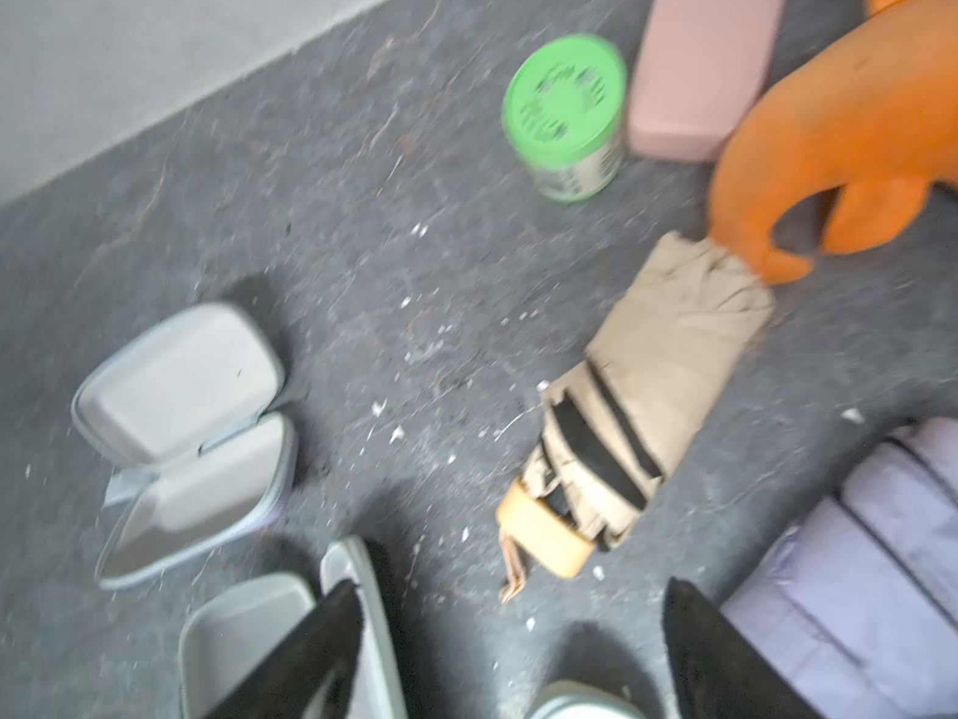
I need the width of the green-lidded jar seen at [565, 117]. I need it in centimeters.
About 6.8 cm.
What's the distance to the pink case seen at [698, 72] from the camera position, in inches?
About 8.7 in.
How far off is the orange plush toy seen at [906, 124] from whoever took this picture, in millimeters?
About 168 mm.
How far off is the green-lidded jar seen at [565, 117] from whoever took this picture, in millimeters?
About 222 mm.
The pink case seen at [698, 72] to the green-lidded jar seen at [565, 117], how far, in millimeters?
About 75 mm.
